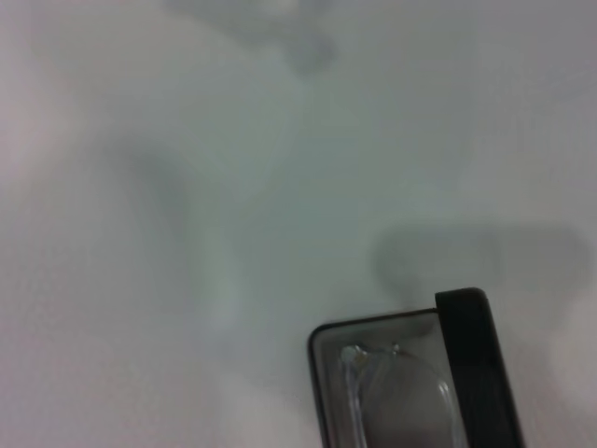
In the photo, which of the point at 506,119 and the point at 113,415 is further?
the point at 506,119

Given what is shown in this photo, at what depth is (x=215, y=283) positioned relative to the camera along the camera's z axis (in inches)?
11.02

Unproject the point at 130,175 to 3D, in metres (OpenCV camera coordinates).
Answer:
(-0.089, -0.025, 0.290)

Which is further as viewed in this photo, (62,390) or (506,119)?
(506,119)

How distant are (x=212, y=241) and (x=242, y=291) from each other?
0.03m

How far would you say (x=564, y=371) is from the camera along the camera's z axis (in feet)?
0.93

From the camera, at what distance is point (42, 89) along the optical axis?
29.7 cm

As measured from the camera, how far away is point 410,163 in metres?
0.31

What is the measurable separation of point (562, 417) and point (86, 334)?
9.05 inches

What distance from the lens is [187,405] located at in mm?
262

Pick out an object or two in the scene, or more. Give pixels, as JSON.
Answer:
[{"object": "glasses", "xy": [392, 383]}, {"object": "case", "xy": [466, 374]}]

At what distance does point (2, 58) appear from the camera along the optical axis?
299 mm

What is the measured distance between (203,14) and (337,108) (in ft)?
0.30

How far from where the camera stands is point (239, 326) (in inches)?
10.84

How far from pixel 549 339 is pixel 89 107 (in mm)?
264

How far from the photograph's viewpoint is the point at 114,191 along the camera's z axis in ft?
0.94

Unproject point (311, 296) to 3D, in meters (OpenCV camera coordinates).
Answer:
(0.003, 0.036, 0.284)
